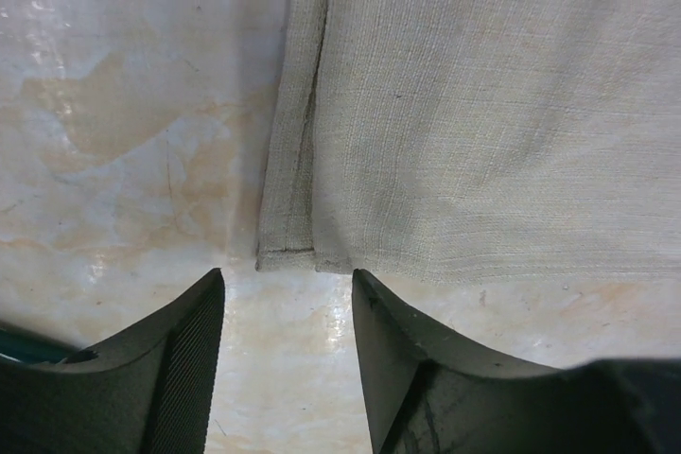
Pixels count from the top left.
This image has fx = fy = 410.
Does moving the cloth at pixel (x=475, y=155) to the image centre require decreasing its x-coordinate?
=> yes
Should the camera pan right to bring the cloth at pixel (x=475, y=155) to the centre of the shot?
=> yes
